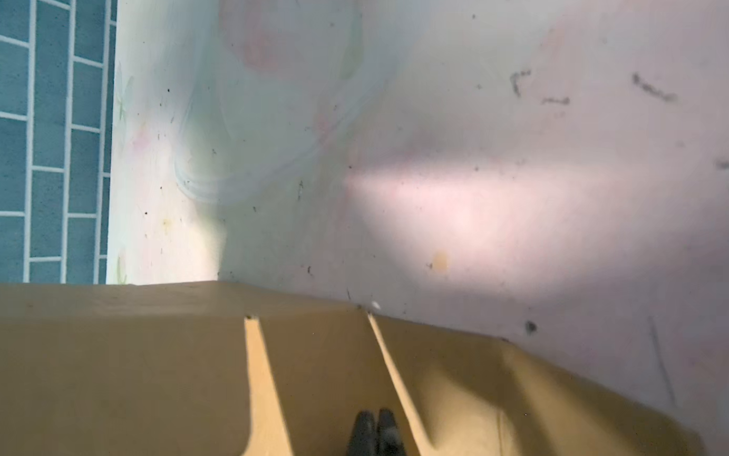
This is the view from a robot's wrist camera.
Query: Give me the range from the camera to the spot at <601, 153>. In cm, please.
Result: 8.5 cm
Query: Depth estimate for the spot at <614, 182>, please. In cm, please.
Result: 8.3 cm
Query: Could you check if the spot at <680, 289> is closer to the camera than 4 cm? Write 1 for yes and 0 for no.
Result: 0
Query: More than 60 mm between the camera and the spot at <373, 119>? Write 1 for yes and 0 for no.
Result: 1
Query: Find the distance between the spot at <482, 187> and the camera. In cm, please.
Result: 10.7 cm
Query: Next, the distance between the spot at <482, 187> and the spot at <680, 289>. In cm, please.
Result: 5.1 cm
